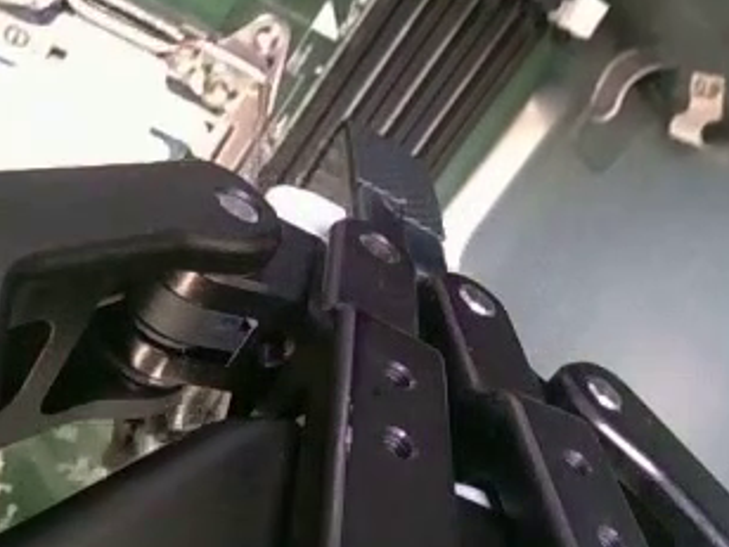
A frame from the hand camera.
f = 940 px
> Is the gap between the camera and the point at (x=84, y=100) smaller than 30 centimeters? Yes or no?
yes
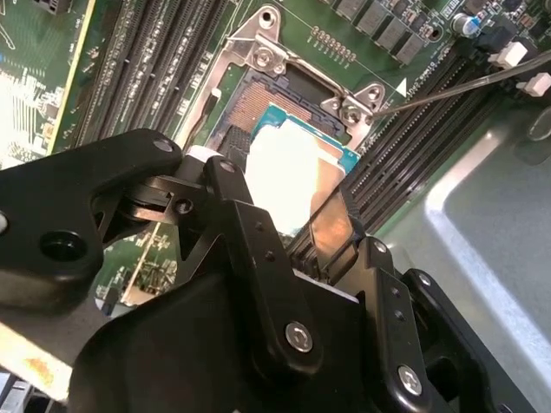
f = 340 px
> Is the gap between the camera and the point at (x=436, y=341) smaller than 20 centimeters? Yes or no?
yes
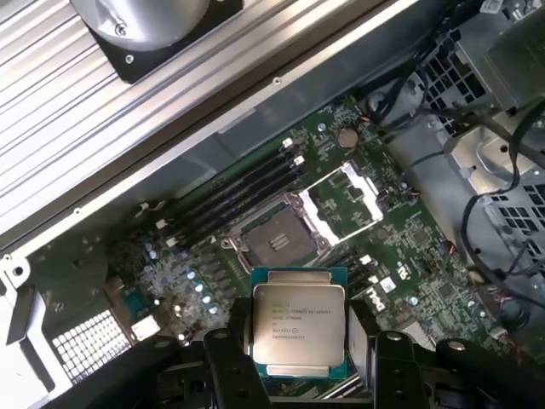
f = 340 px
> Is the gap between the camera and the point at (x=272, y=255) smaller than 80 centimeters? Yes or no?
yes
